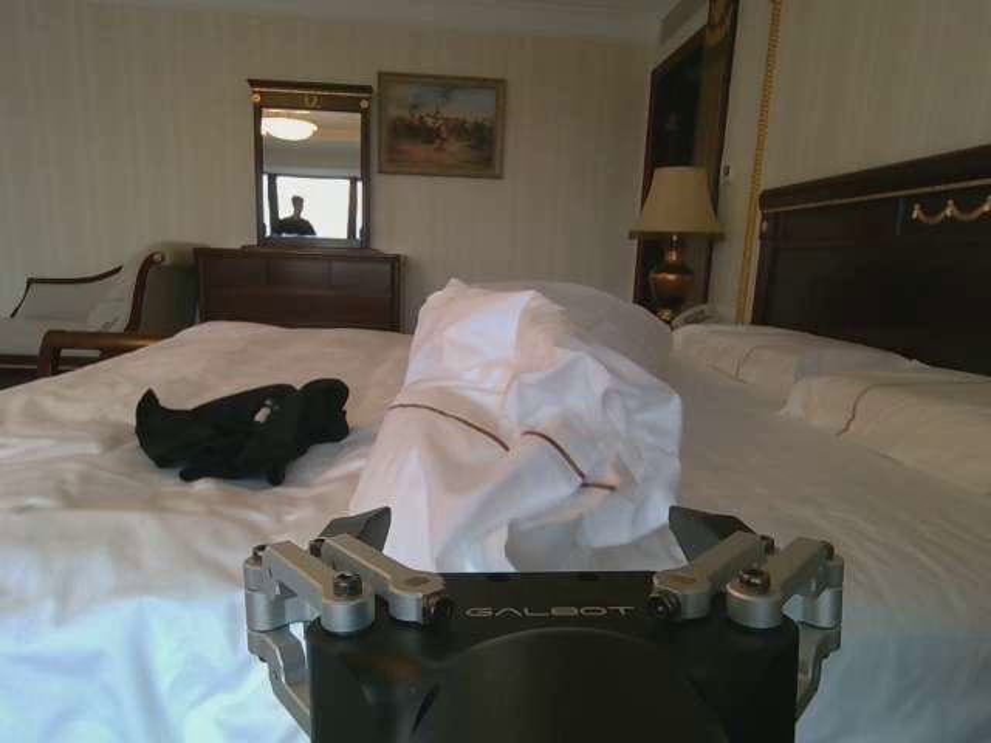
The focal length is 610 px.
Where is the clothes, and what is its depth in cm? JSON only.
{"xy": [240, 431], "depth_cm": 86.3}
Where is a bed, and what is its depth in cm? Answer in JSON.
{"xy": [93, 542], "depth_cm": 56.9}
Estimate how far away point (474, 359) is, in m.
0.703
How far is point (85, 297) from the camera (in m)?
3.749
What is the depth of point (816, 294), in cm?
209.2
